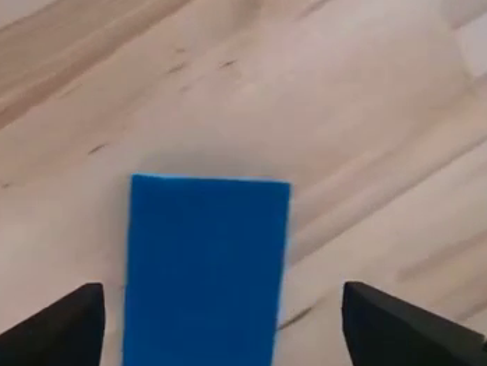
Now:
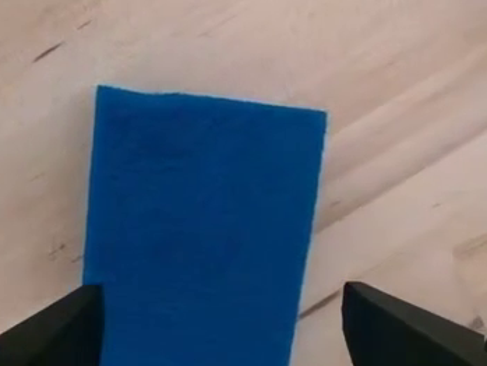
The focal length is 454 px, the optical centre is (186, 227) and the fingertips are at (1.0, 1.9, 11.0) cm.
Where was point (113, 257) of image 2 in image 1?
[145, 288]
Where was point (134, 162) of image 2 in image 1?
[157, 223]
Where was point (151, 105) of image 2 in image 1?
[169, 185]
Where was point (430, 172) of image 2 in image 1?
[372, 219]
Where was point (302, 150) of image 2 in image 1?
[273, 209]
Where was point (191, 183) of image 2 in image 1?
[197, 237]
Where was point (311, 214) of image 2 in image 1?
[282, 254]
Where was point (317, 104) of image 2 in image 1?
[284, 177]
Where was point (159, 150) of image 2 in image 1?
[175, 216]
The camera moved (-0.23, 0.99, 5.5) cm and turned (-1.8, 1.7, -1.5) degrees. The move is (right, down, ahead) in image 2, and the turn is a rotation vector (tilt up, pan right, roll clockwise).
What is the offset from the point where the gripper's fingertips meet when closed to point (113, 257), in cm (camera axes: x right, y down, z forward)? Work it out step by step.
Same point in image 1: (145, 288)
Lens distortion: small
With the camera's turn undone = (145, 288) rotated by (1.8, -1.7, 1.5) degrees = (130, 272)
Disparity in x = 130 - 113 = 17 px
Pixels from centre = 130 - 186 = -56 px
Depth = (focal length * move right - pixels from centre * move ahead) / disparity = (454 * (-0.23) - (-56) * 5.5) / 17 = (-104.42 - (-308)) / 17 = 203.58 / 17 = 12.0 cm
Right of the camera = (x - centre x) * depth / focal length = (113 - 186) * 12.0 / 454 = -1.9 cm
Down from the camera = (y - centre y) * depth / focal length = (257 - 227) * 12.0 / 454 = 0.8 cm
From the fingertips = (right, down, depth) - fingertips = (-1.9, 0.8, 12.0) - (1.0, 1.9, 11.0) = (-2.9, -1.1, 1.0) cm
Would the fingertips close on that exact spot? maybe
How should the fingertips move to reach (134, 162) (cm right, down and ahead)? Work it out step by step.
Same point in image 1: (157, 223)
Lens distortion: small
With the camera's turn undone = (157, 223) rotated by (1.8, -1.7, 1.5) degrees = (144, 208)
Disparity in y = 208 - 162 = 46 px
Pixels from centre = 208 - 227 = -19 px
Depth = (focal length * move down - pixels from centre * move ahead) / disparity = (454 * 0.99 - (-19) * 5.5) / 46 = (449.46 - (-104.5)) / 46 = 553.96 / 46 = 12.0 cm
Right of the camera = (x - centre x) * depth / focal length = (134 - 186) * 12.0 / 454 = -1.4 cm
Down from the camera = (y - centre y) * depth / focal length = (162 - 227) * 12.0 / 454 = -1.7 cm
From the fingertips = (right, down, depth) - fingertips = (-1.4, -1.7, 12.0) - (1.0, 1.9, 11.0) = (-2.4, -3.6, 1.0) cm
Would the fingertips close on that exact spot? no
